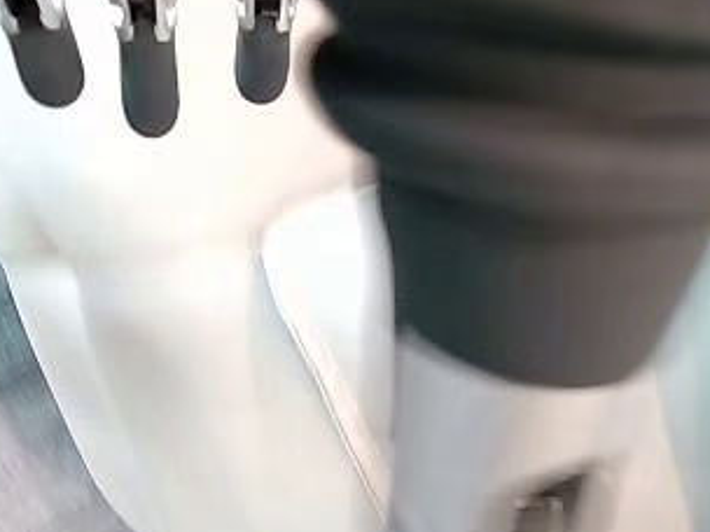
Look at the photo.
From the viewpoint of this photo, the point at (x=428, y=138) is 6 centimeters away.
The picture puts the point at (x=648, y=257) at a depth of 7 centimeters.
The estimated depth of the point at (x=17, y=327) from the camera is 58 centimeters.
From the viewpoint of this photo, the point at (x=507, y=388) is 7 centimeters away.
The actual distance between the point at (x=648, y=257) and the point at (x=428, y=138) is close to 2 centimeters.
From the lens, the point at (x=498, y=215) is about 6 centimeters away.
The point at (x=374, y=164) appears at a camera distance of 7 centimeters.
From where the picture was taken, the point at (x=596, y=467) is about 8 centimeters away.
